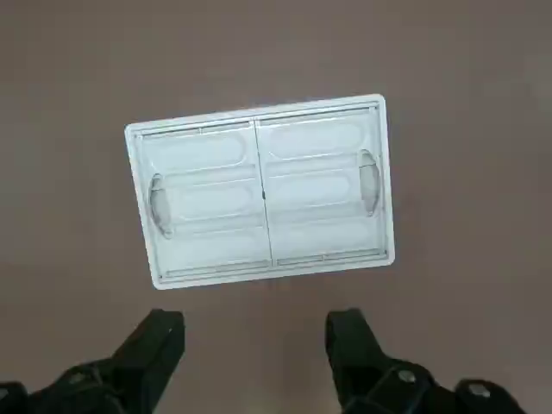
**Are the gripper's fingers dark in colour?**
Yes, the gripper's fingers are dark.

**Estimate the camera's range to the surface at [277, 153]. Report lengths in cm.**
54.1

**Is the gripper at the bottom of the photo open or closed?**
The gripper is open.

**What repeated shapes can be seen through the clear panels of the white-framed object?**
Rounded oblong shapes

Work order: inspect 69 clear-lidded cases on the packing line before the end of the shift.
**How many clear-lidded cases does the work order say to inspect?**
69 cases

